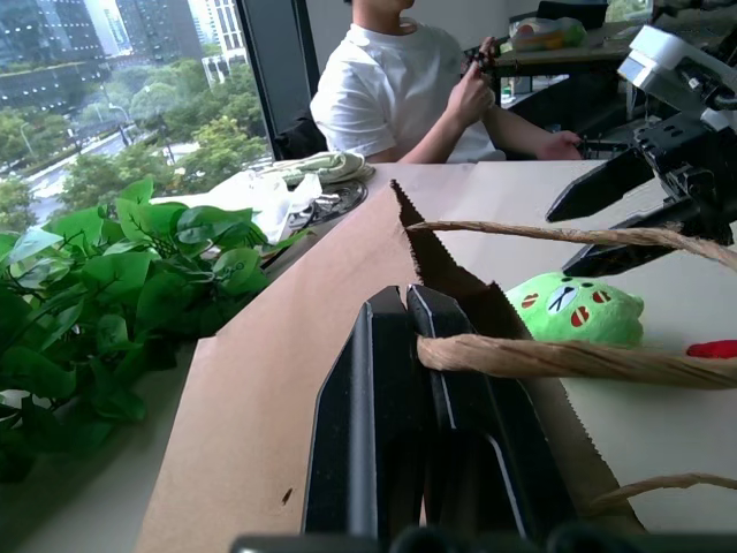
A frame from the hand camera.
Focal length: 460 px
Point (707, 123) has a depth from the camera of 24 cm.
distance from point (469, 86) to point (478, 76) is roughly 3 cm
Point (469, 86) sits 86 cm from the camera.
